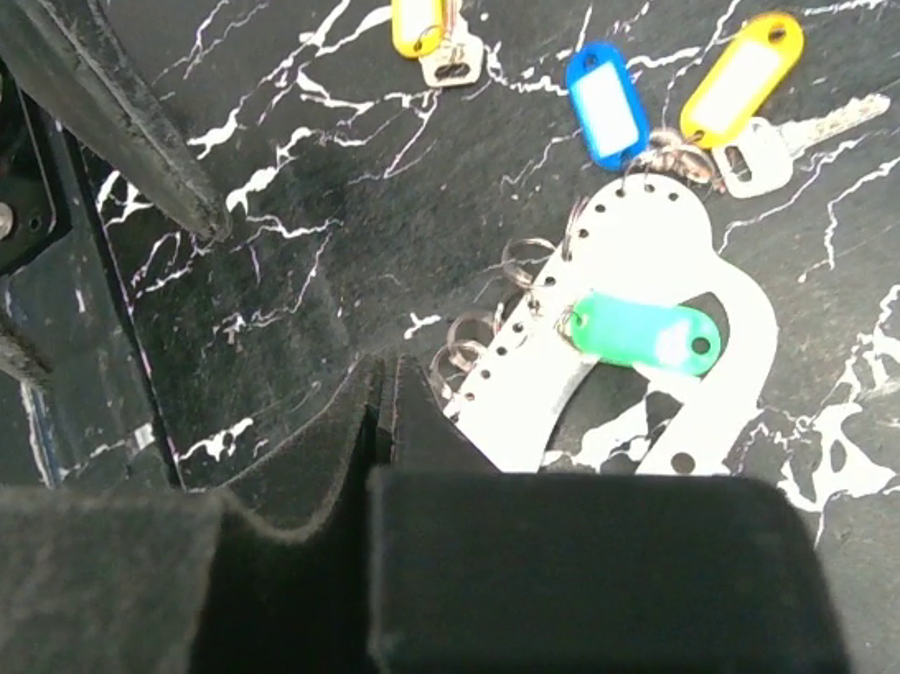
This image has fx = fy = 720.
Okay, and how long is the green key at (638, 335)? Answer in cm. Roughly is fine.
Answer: 5
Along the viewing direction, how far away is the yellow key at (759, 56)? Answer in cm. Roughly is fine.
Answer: 23
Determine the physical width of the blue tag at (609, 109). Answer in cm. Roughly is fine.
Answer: 2
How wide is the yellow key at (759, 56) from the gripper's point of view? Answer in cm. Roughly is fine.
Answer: 2
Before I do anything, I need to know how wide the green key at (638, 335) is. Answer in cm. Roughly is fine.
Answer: 2
